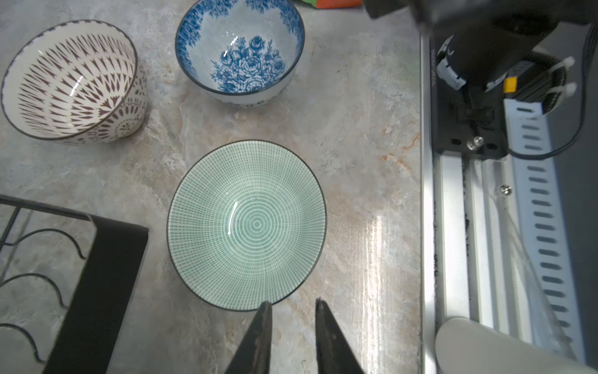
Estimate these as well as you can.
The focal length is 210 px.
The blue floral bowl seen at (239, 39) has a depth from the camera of 0.230 meters.
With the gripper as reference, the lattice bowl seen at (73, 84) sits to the left.
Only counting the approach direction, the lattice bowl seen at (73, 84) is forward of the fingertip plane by 0.172 meters.
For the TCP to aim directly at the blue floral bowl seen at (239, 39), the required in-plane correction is 0.060 meters to the left and 0.123 meters up.
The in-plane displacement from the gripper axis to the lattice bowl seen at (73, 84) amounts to 0.224 meters to the left and 0.082 meters up.
